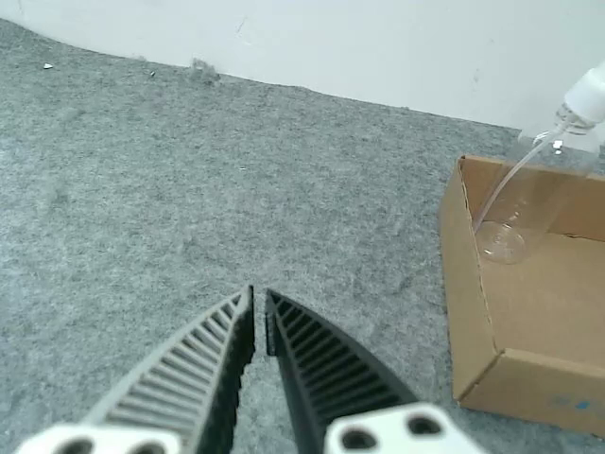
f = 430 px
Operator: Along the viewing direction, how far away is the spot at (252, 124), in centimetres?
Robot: Around 40.5 centimetres.
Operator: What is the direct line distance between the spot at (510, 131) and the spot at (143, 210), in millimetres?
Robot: About 360 millimetres.
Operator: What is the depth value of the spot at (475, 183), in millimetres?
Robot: The depth is 317 millimetres.
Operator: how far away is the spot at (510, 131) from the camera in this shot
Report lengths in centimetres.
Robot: I'd say 43.3 centimetres.
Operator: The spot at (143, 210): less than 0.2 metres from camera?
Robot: No
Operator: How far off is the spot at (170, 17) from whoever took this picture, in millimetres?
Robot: Approximately 447 millimetres.
